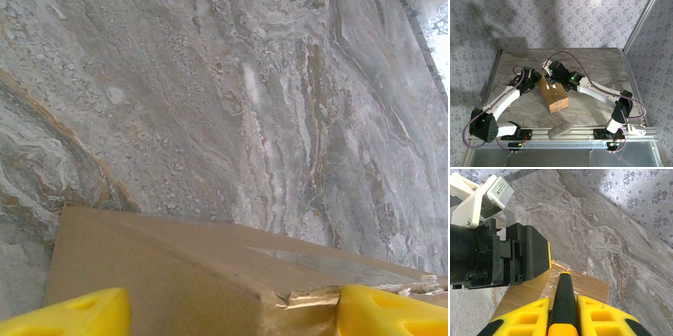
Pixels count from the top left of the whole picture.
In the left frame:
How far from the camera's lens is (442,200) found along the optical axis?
1.767 feet

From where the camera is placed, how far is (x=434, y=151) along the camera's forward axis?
51.1cm

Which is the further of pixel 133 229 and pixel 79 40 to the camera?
pixel 79 40

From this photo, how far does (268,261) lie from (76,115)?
147 mm

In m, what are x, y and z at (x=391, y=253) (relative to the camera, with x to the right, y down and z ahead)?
(0.218, 0.112, 0.444)

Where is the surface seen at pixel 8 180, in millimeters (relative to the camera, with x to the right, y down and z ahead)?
(-115, 7, 184)

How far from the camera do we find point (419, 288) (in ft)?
0.369

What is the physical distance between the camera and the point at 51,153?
196 mm

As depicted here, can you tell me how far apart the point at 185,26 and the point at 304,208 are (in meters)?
0.194

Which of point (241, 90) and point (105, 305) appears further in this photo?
point (241, 90)

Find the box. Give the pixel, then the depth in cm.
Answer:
[187, 289], 9.8 cm

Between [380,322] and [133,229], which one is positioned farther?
[133,229]

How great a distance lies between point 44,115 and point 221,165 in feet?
0.419

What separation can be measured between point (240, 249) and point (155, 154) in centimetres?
11.9

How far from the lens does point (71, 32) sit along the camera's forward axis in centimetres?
20.0

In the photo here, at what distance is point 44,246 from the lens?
195 mm

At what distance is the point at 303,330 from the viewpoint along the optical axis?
0.273 ft

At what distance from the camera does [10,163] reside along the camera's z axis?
7.25 inches
